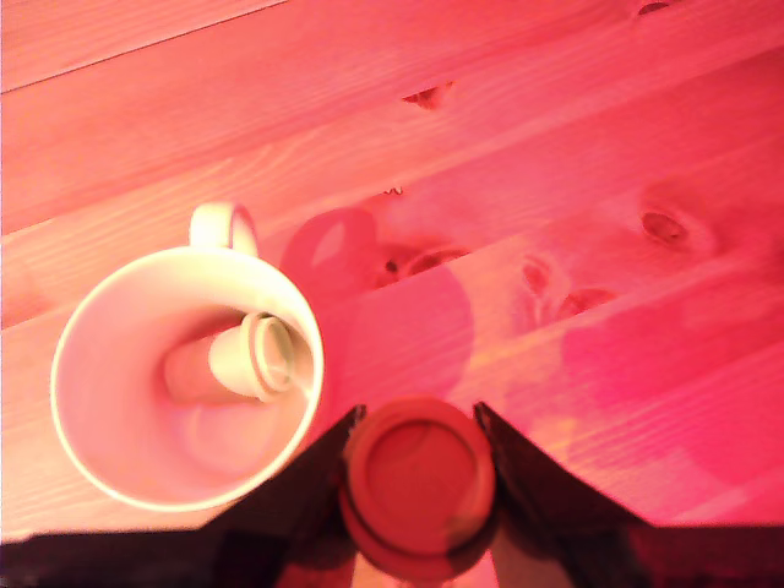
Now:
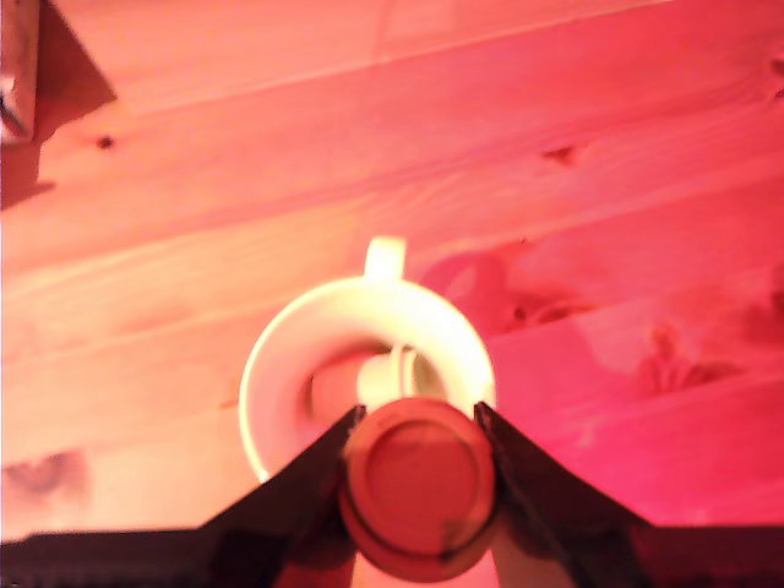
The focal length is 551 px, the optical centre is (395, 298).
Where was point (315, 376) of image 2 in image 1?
[167, 356]
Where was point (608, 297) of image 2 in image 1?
[479, 238]
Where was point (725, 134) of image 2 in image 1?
[590, 58]
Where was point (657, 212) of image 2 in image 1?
[524, 146]
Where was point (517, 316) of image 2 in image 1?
[389, 269]
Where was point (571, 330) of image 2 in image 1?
[443, 276]
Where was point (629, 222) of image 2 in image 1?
[496, 160]
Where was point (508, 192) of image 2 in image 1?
[374, 142]
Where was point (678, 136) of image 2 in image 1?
[542, 65]
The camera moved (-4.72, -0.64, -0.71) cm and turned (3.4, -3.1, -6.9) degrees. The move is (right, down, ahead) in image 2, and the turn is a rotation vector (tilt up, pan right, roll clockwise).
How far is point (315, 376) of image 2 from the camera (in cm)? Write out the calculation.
Match in image 1: (167, 356)
Lens distortion: small
Corrected for the turn = (167, 356) rotated by (-3.4, 3.1, 6.9) degrees = (193, 362)
Parallax in x = 193 - 315 = -122 px
Pixels from centre = 193 - 395 = -202 px
Depth = (focal length · move right - pixels from centre · move ahead) / parallax = (551 · (-4.72) - (-202) · (-0.71)) / (-122) = (-2600.72 - 143.42) / (-122) = -2744.14 / (-122) = 22.5 cm
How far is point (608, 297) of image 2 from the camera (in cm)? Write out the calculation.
Match in image 1: (479, 238)
Lens distortion: small
Corrected for the turn = (479, 238) rotated by (-3.4, 3.1, 6.9) degrees = (514, 283)
Parallax in x = 514 - 608 = -94 px
Pixels from centre = 514 - 395 = 119 px
Depth = (focal length · move right - pixels from centre · move ahead) / parallax = (551 · (-4.72) - 119 · (-0.71)) / (-94) = (-2600.72 - (-84.49)) / (-94) = -2516.23 / (-94) = 26.8 cm
